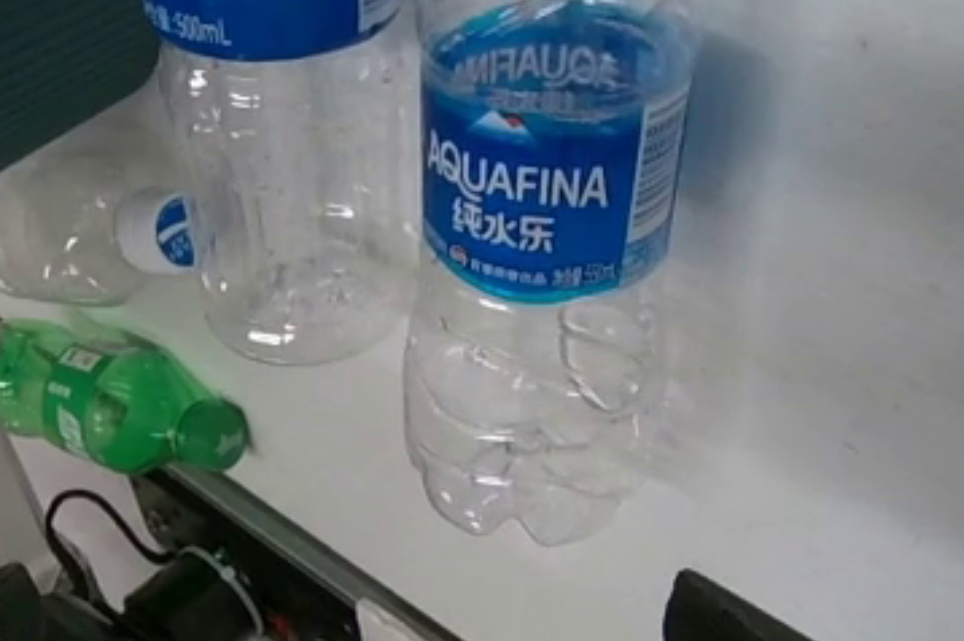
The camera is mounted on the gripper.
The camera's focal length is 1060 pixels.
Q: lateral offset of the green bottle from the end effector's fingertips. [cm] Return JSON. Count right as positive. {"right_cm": -13.1}
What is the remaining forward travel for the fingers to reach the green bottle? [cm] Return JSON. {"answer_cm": 25.7}
